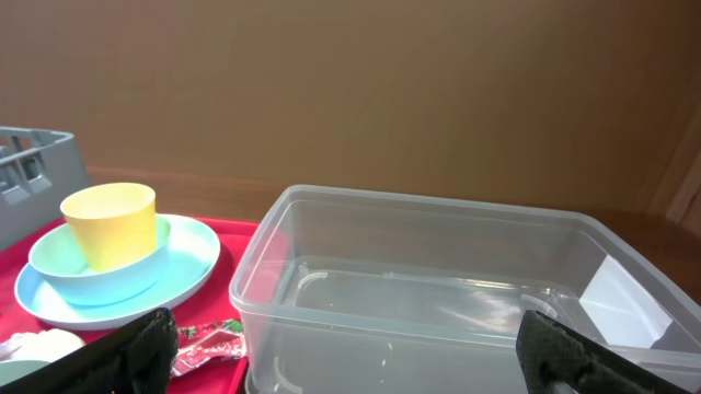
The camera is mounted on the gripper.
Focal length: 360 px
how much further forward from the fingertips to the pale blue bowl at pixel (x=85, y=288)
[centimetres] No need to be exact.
About 17 cm.
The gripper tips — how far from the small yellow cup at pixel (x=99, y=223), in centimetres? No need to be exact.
It's 31 cm.
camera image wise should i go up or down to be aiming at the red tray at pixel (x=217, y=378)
Camera frame says down.
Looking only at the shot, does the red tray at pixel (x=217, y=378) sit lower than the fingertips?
Yes.
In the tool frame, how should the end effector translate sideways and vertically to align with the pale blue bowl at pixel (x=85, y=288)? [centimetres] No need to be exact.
It's 22 cm left and 13 cm down.
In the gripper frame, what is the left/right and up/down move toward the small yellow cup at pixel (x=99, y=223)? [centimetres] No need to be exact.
Move 22 cm left and 8 cm down.
